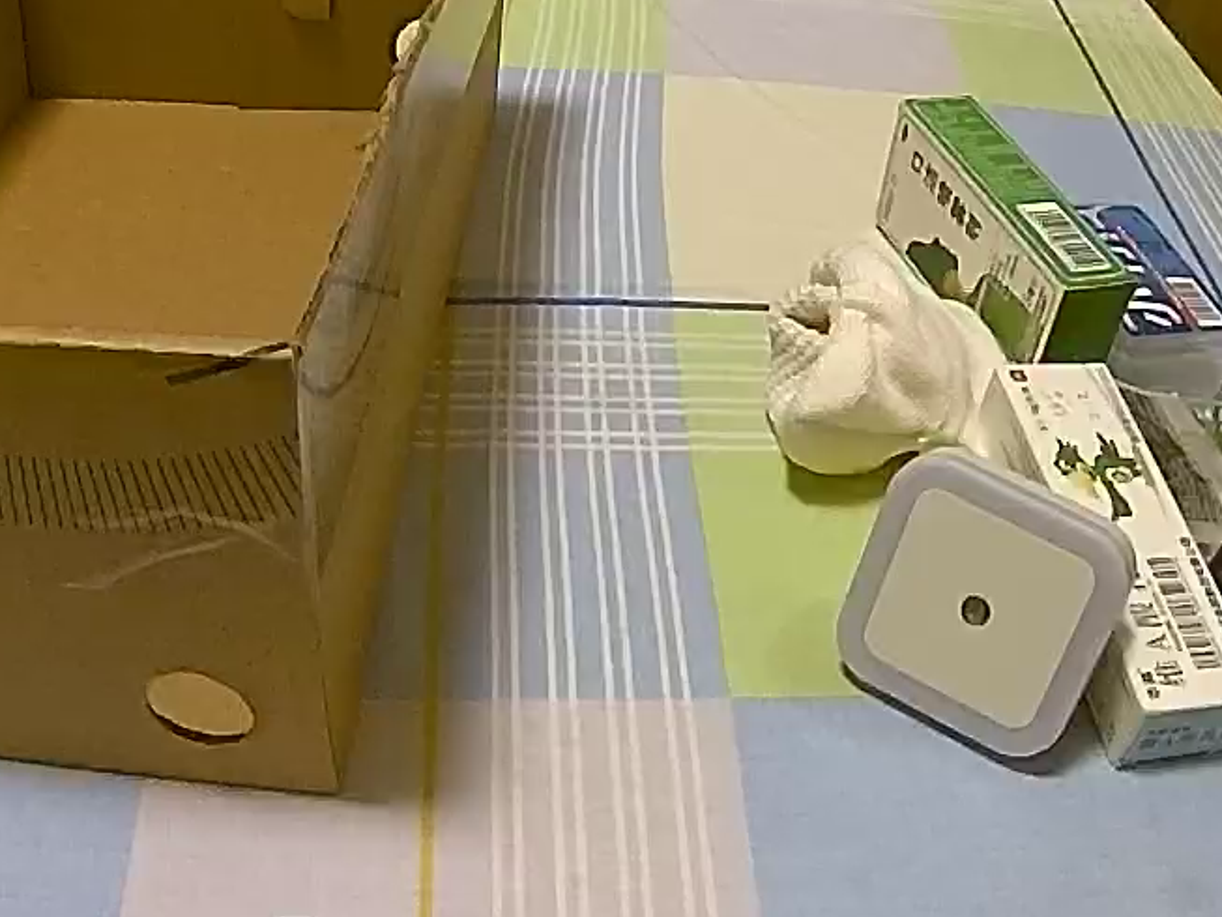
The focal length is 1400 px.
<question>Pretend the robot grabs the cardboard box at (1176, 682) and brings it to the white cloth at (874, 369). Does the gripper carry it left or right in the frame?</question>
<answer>left</answer>
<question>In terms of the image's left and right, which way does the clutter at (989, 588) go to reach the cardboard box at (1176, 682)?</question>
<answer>right</answer>
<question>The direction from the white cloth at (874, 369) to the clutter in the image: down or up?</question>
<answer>down</answer>
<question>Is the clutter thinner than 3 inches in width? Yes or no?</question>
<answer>yes</answer>
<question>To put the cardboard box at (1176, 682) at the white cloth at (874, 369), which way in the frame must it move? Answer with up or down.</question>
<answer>up</answer>
